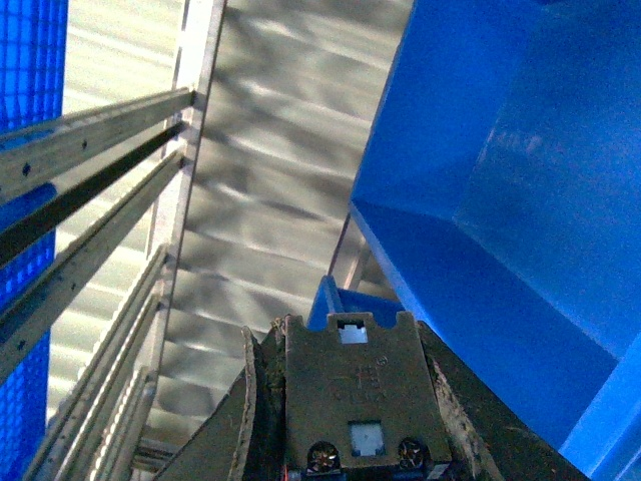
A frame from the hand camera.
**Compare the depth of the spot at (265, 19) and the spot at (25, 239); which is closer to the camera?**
The spot at (25, 239).

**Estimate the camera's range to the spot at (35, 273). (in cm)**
~43.8cm.

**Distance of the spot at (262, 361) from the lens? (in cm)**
~7.7cm.

